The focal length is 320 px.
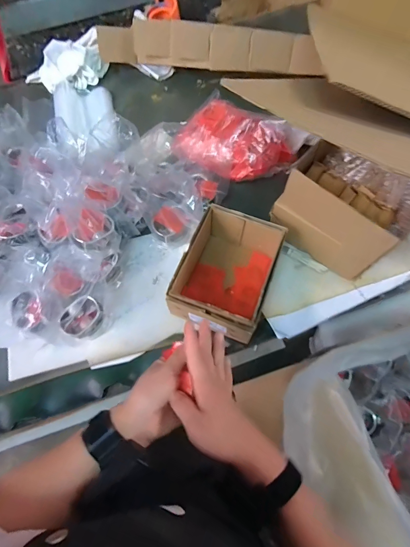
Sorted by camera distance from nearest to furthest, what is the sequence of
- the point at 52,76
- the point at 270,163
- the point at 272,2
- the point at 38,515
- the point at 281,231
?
1. the point at 38,515
2. the point at 281,231
3. the point at 270,163
4. the point at 52,76
5. the point at 272,2

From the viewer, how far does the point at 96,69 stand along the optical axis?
801 mm

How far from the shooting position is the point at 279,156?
2.154ft

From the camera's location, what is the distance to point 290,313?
1.941 feet

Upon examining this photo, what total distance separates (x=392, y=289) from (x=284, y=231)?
0.247 meters

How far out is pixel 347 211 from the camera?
0.486 meters

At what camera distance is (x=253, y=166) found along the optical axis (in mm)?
670

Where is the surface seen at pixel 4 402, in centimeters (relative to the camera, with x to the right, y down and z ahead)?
(-34.7, 22.2, 55.0)

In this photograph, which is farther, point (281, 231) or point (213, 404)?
point (281, 231)

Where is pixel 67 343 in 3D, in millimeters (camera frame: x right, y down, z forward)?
(-253, 129, 586)

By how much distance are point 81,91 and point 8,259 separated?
1.638ft

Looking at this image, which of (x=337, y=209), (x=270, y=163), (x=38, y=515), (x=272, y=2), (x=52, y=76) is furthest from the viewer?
(x=272, y=2)

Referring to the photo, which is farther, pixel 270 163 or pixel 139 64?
pixel 139 64

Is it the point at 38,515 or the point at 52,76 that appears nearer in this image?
the point at 38,515

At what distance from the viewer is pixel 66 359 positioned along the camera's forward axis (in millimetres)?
593

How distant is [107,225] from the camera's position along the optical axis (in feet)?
1.931

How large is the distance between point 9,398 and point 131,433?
1.082ft

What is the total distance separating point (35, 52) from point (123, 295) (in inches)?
29.90

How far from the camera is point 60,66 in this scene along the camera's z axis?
0.784 metres

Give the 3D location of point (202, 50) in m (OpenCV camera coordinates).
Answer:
(-0.005, -0.518, 0.739)

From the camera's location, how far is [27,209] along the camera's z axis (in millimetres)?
568

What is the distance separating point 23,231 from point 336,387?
630 millimetres

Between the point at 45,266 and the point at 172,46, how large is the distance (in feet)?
1.895
